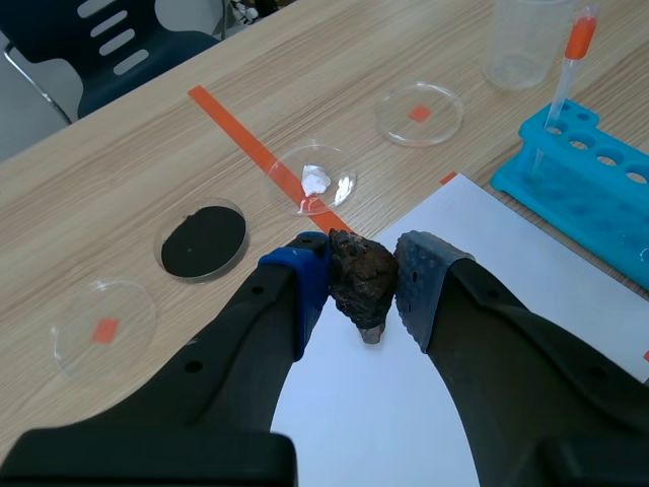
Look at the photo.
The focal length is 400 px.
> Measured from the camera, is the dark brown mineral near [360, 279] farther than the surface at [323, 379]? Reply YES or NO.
NO.
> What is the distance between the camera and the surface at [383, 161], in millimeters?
~397 mm.
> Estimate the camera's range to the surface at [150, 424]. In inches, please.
~2.5 in.
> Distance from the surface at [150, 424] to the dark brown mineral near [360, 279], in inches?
~3.6 in.
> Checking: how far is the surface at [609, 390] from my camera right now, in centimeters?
~6.8 cm.
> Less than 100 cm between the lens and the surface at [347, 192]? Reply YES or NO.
YES.
